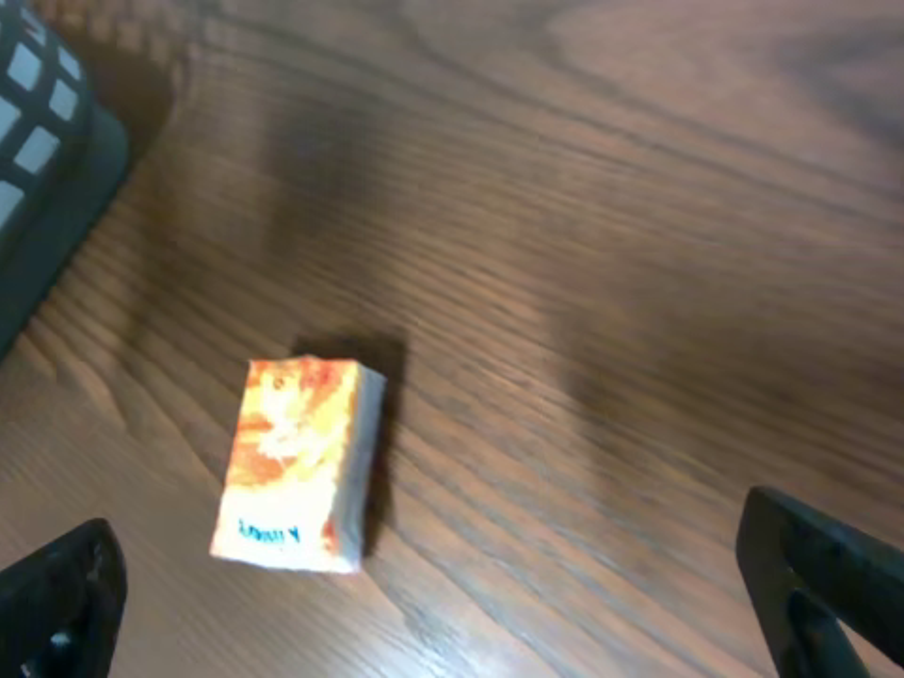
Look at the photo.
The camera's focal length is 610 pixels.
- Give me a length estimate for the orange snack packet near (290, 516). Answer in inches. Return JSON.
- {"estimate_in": 2.9}
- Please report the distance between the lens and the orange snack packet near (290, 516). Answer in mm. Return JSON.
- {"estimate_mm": 204}
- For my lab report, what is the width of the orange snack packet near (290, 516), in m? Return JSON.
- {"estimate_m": 0.051}
